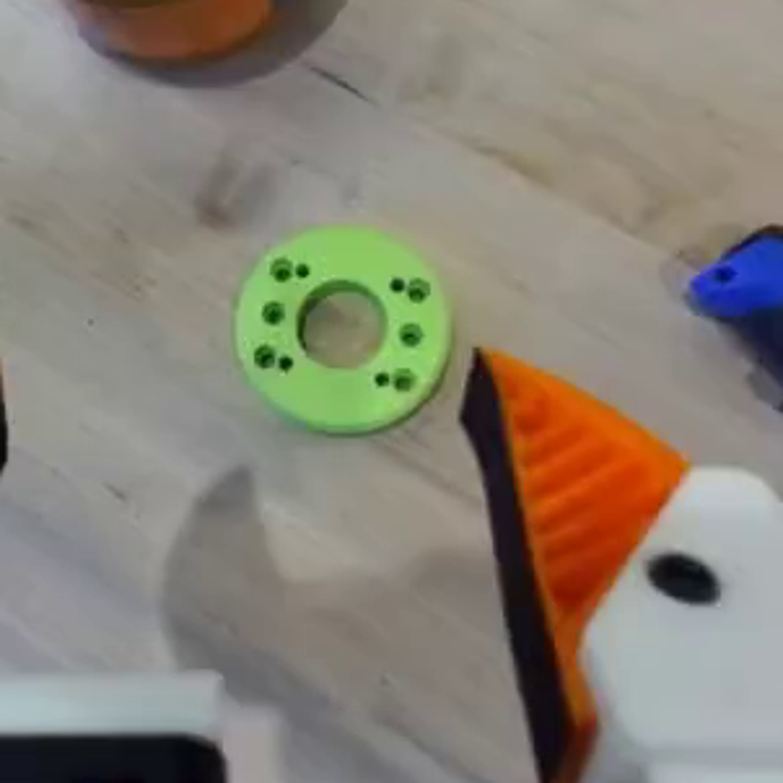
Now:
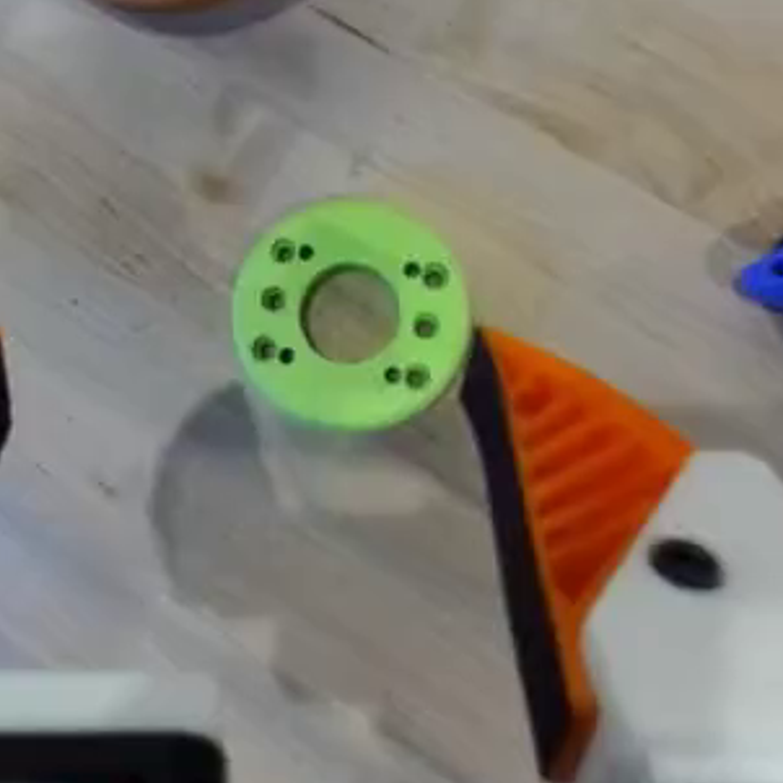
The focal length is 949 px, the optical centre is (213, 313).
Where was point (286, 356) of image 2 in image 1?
[285, 364]
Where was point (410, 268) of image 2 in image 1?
[396, 284]
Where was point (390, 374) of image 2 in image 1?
[379, 379]
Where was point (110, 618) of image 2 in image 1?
[120, 615]
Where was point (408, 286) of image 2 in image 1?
[394, 300]
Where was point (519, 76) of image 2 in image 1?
[489, 121]
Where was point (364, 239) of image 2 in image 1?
[354, 259]
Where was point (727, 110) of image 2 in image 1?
[671, 149]
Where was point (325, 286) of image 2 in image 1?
[319, 301]
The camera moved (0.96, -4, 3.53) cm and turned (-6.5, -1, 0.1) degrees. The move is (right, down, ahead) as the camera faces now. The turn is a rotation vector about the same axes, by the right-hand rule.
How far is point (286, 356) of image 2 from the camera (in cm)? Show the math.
Match in image 1: (285, 364)
Lens distortion: small
With the camera's turn undone = (285, 364) rotated by (6.5, 1, -0.1) degrees = (302, 256)
Disparity in y = 256 - 356 = -100 px
Pixels from centre = 256 - 313 = -57 px
Depth = (focal length * move down - pixels from centre * move ahead) / disparity = (949 * (-4) - (-57) * 3.53) / (-100) = (-3796 - (-201.21)) / (-100) = -3594.79 / (-100) = 35.9 cm
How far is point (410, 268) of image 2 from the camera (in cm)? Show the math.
Match in image 1: (396, 284)
Lens distortion: small
With the camera's turn undone = (396, 284) rotated by (6.5, 1, -0.1) degrees = (415, 175)
Disparity in y = 175 - 268 = -93 px
Pixels from centre = 175 - 313 = -138 px
Depth = (focal length * move down - pixels from centre * move ahead) / disparity = (949 * (-4) - (-138) * 3.53) / (-93) = (-3796 - (-487.14)) / (-93) = -3308.86 / (-93) = 35.6 cm
